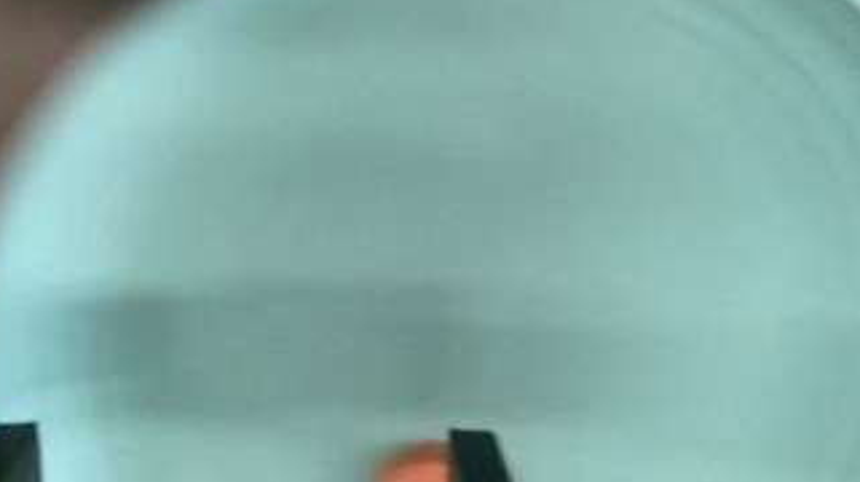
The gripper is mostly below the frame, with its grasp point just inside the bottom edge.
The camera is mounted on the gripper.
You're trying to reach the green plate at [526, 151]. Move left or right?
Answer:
I'd say right.
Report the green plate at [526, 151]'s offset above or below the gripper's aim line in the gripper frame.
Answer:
You'd move 0.045 meters up.
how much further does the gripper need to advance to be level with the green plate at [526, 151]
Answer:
Something like 0.044 meters.
